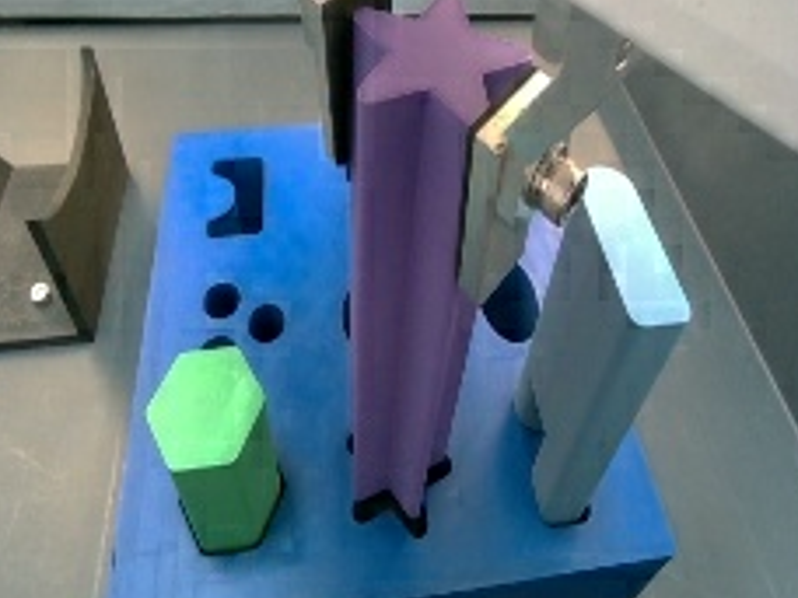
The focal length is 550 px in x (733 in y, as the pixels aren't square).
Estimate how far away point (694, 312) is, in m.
0.36
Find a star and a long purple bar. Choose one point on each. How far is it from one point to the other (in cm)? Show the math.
Star: pixel (439, 54), depth ≈ 12.8 cm
Long purple bar: pixel (421, 85), depth ≈ 12.2 cm
Offset in the image plane ≈ 0.9 cm
Depth offset = 12.8 − 12.2 = 0.6 cm
Total distance = √(offset in the image plane² + depth offset²) = √(0.9² + 0.6²) = 1.1 cm
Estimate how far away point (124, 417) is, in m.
0.30
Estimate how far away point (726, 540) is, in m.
0.28
